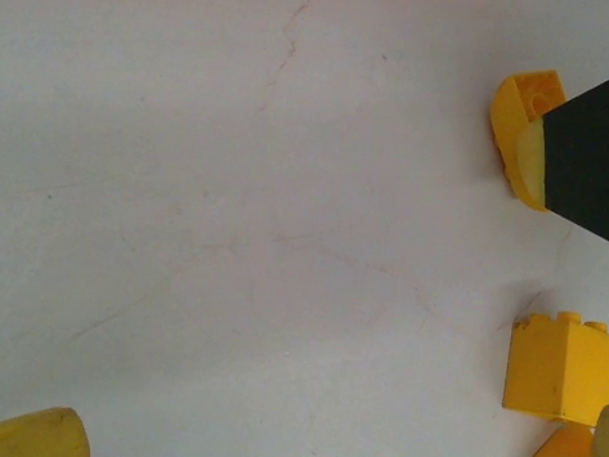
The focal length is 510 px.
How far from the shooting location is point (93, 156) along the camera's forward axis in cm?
17.2

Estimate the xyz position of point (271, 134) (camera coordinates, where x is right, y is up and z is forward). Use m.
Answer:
(-0.013, 0.036, 0.198)

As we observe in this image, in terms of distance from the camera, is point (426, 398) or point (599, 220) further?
point (426, 398)

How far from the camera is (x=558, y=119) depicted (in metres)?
0.180

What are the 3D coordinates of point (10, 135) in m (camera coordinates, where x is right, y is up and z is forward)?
(-0.093, 0.029, 0.165)

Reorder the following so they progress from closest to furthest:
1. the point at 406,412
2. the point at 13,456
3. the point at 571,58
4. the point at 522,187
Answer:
the point at 13,456
the point at 406,412
the point at 522,187
the point at 571,58

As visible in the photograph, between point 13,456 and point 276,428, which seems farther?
point 276,428

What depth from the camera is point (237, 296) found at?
0.592ft

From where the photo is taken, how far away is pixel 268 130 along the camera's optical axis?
0.650 ft

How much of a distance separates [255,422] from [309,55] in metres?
0.145

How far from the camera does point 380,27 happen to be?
22.9 cm

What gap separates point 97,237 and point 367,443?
12.1 centimetres

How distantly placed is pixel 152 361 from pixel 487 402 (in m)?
0.138

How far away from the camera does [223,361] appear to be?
0.174 metres

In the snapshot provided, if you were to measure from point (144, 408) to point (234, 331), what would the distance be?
0.038 metres

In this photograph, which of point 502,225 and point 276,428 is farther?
point 502,225

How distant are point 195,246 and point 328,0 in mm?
124

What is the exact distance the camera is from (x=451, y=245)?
0.219 metres

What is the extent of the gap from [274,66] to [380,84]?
4.8 centimetres

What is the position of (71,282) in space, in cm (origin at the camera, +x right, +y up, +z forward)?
(-7.3, -1.7, 16.2)

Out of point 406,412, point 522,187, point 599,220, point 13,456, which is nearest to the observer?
point 13,456

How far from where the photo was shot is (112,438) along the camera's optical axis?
15.7 centimetres

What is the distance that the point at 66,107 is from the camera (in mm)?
173
